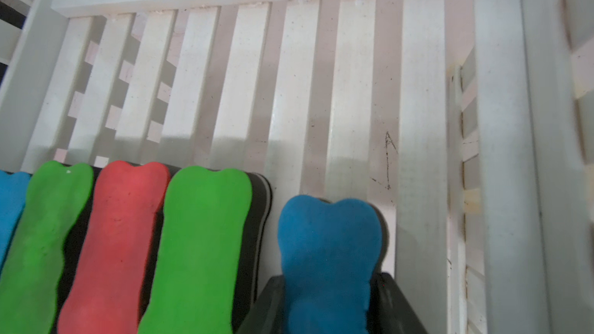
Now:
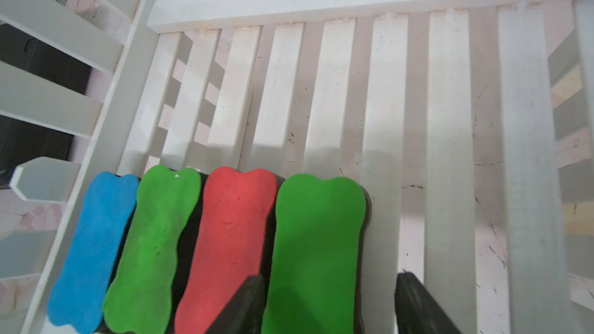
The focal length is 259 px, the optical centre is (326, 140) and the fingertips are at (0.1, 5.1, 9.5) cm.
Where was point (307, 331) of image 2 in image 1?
[187, 326]
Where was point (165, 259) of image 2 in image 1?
[51, 260]
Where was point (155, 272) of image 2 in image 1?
[40, 273]
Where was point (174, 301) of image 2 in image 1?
[58, 302]
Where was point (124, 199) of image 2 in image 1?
[13, 198]
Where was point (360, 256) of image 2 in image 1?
[250, 247]
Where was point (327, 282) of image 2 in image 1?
[209, 275]
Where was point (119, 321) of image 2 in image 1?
[2, 327]
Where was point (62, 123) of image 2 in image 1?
out of view
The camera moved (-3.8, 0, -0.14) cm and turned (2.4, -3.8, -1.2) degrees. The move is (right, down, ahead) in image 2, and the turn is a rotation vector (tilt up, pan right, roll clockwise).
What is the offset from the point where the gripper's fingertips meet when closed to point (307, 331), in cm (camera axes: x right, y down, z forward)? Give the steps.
Match in image 1: (187, 326)
Lens distortion: small
Corrected for the turn = (187, 326) rotated by (-2.4, 3.8, 1.2) degrees = (201, 333)
Shift in x = 201 − 307 = -106 px
Pixels from centre = 201 − 326 = -125 px
Depth = (focal length × move right − pixels from centre × move ahead) ÷ shift = (259 × (-3.8) − (-125) × (-0.14)) ÷ (-106) = (-984.2 − 17.5) ÷ (-106) = -1001.7 ÷ (-106) = 9.5 cm
Right of the camera ≈ -0.7 cm
Down from the camera ≈ 6.5 cm
From the fingertips = (right, down, depth) − fingertips = (-0.7, 6.5, 9.5) − (0.1, 5.1, 9.5) = (-0.8, 1.4, 0.0) cm
Between the fingers? maybe
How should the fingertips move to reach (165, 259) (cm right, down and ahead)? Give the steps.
Match in image 1: (51, 260)
Lens distortion: small
Corrected for the turn = (51, 260) rotated by (-2.4, 3.8, 1.2) degrees = (78, 260)
Shift in x = 78 − 165 = -87 px
Pixels from centre = 78 − 326 = -248 px
Depth = (focal length × move right − pixels from centre × move ahead) ÷ shift = (259 × (-3.8) − (-248) × (-0.14)) ÷ (-87) = (-984.2 − 34.72) ÷ (-87) = -1018.92 ÷ (-87) = 11.7 cm
Right of the camera ≈ -7.3 cm
Down from the camera ≈ 5.0 cm
From the fingertips = (right, down, depth) − fingertips = (-7.3, 5.0, 11.7) − (0.1, 5.1, 9.5) = (-7.4, -0.1, 2.2) cm
Between the fingers? no
